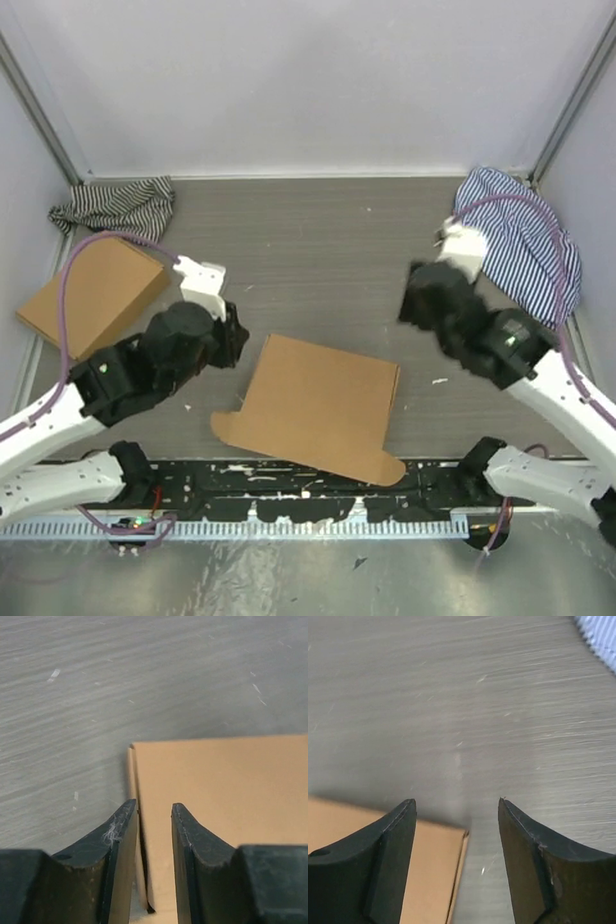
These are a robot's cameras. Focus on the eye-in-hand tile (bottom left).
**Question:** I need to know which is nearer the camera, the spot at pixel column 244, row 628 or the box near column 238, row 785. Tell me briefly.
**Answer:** Looks like the box near column 238, row 785.

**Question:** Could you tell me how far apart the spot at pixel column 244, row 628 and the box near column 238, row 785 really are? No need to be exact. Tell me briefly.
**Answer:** I get 30cm.

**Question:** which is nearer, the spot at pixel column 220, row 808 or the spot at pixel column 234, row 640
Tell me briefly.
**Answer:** The spot at pixel column 220, row 808 is closest.

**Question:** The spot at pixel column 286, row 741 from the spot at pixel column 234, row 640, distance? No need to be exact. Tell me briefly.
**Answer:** Straight line: 20cm.

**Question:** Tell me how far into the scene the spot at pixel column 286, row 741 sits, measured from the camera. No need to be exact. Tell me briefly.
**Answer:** About 35cm.

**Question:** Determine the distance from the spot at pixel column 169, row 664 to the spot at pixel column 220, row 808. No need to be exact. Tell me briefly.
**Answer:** It's about 24cm.

